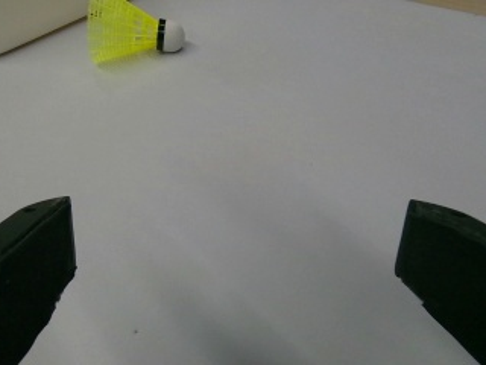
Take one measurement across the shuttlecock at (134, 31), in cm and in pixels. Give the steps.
Actual size ≈ 8.2 cm
Edges: (88, 31), (183, 31)
Size in pixels = 183 - 88 = 95 px
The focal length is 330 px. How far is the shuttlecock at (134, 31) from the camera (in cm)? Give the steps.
Distance from the camera = focal length × actual size / size in pixels = 330 × 8.2 / 95 = 28.5 cm
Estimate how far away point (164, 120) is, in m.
0.24
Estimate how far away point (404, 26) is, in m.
0.29
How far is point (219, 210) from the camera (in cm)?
18.3
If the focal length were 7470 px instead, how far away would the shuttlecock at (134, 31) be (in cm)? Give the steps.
Distance from the camera = focal length × actual size / size in pixels = 7470 × 8.2 / 95 = 644.8 cm
